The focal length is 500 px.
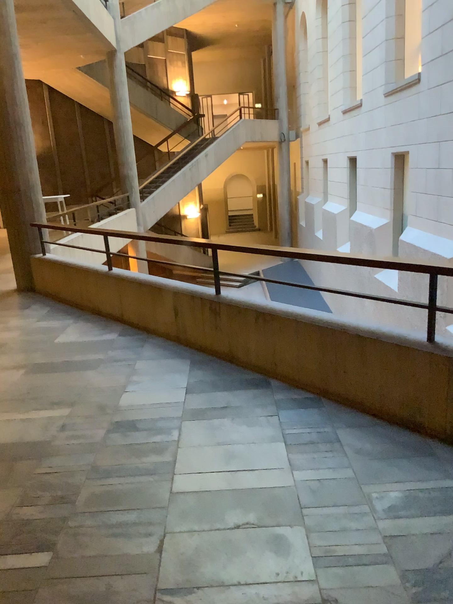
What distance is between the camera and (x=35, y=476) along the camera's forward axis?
2.60 meters

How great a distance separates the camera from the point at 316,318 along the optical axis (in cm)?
329

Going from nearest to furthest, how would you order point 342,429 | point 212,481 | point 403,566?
1. point 403,566
2. point 212,481
3. point 342,429

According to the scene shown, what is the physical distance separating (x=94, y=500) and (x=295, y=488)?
3.11 feet

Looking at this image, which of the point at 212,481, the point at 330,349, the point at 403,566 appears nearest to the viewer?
the point at 403,566

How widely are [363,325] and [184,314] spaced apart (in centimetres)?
180

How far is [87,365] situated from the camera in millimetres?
4039

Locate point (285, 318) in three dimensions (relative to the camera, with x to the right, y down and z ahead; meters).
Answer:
(0.42, 0.16, 3.48)

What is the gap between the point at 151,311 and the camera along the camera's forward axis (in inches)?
188

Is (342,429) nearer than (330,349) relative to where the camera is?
Yes

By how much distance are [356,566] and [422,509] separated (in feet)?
1.51

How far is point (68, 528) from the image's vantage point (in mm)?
2201

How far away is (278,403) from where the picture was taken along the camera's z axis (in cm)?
324

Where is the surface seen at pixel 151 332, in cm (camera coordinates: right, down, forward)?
(-71, 36, 480)

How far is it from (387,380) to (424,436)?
366mm

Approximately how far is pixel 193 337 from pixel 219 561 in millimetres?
2469

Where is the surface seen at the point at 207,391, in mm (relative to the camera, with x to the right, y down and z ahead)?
(-123, 666, 3465)

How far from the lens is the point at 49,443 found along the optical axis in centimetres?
291

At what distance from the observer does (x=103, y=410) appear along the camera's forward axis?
326 cm

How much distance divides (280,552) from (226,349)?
2.12 meters

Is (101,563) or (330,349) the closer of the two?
(101,563)

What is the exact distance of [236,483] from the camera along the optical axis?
243 cm
